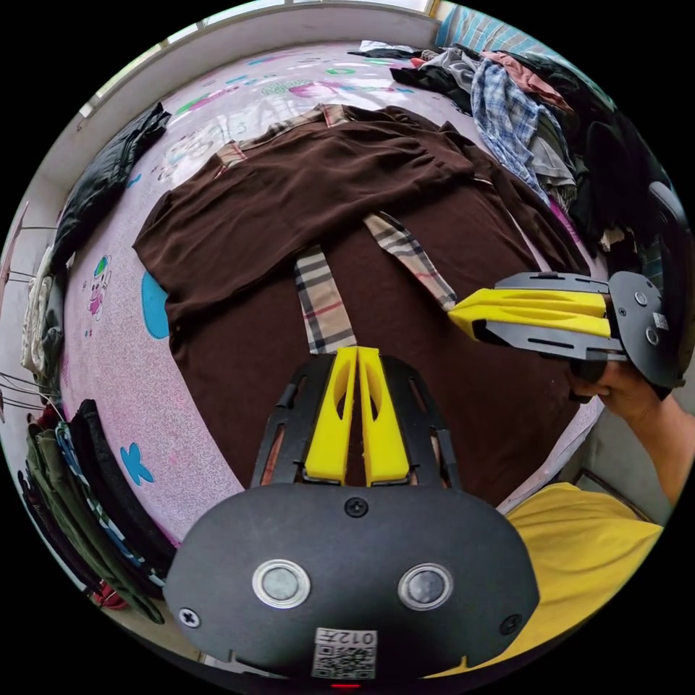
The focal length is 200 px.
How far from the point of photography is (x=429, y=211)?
0.217 m

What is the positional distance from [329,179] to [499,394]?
0.342 metres

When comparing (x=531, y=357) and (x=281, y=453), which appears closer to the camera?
(x=281, y=453)

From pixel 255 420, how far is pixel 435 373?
0.680ft

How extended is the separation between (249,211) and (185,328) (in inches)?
6.63

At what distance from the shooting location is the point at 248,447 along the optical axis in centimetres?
20.5

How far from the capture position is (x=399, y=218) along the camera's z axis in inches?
8.49

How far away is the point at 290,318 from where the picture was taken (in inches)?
8.33

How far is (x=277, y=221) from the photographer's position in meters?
0.207

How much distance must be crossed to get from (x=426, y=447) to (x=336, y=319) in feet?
0.539

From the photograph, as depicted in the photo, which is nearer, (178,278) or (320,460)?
(320,460)

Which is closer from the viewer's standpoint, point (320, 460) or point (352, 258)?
point (320, 460)

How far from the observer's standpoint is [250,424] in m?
0.207

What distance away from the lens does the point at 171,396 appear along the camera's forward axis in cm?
20.7

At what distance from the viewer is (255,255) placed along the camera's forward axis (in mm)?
207

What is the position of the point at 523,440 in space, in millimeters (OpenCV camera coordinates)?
(253, 129, 214)

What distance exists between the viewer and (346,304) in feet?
0.688

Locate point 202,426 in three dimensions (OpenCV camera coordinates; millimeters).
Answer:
(-187, 94, 207)

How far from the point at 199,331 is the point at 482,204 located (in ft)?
1.430

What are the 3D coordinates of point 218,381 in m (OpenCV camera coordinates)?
(-0.153, 0.034, 0.206)

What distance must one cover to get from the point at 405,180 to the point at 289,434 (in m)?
0.310
